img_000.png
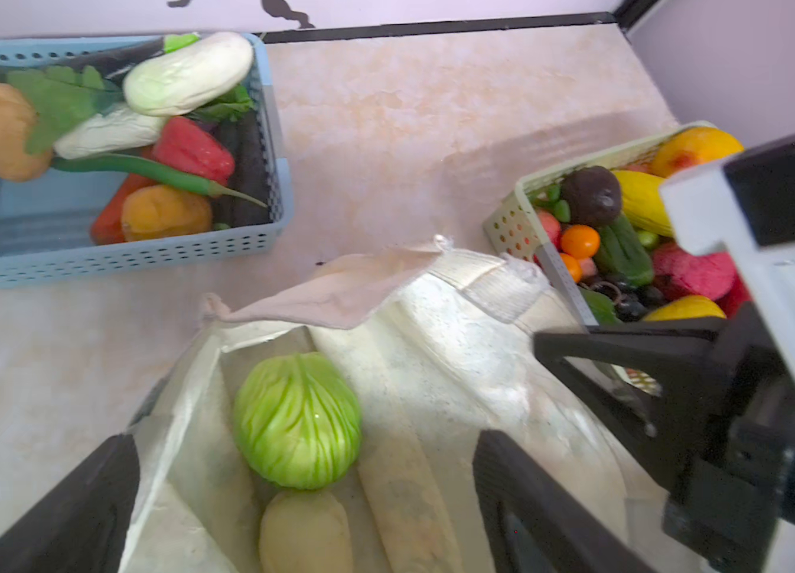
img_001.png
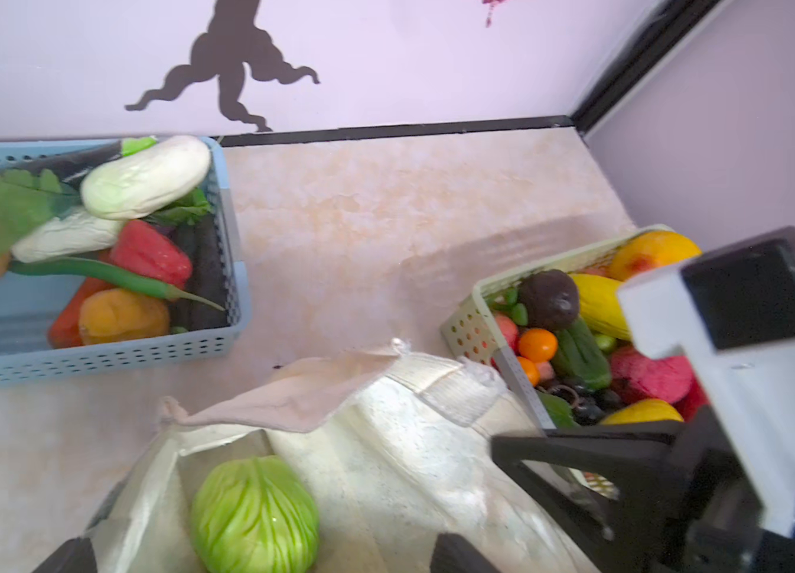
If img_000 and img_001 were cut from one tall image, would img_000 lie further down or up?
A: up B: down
B: down
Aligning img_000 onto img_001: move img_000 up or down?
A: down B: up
A: down
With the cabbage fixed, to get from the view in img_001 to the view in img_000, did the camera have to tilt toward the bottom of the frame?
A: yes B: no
A: yes
